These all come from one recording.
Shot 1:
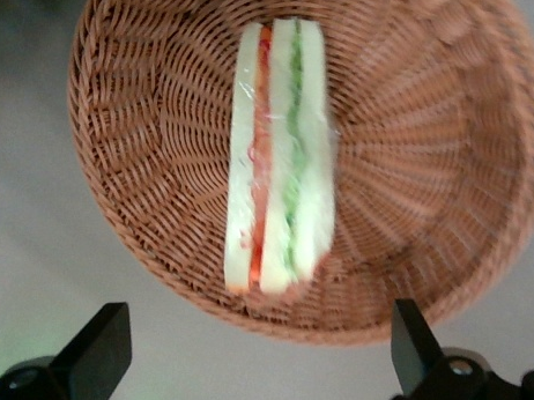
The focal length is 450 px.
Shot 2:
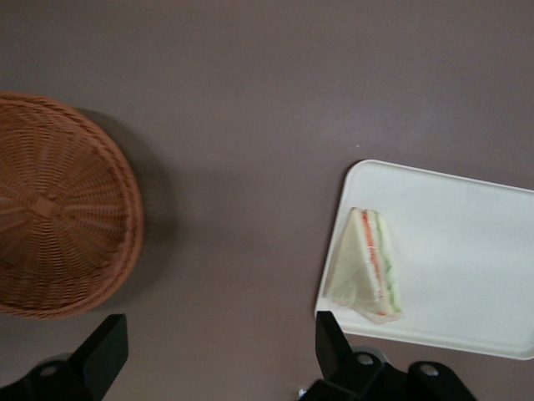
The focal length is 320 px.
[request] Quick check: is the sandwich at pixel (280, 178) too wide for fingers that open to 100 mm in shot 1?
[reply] no
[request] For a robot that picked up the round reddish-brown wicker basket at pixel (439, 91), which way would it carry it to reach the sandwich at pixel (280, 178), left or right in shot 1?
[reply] left
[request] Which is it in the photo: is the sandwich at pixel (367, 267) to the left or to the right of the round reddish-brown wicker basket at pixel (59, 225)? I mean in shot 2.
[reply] right
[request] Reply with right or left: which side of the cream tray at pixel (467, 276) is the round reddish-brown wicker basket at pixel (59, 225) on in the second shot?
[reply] left
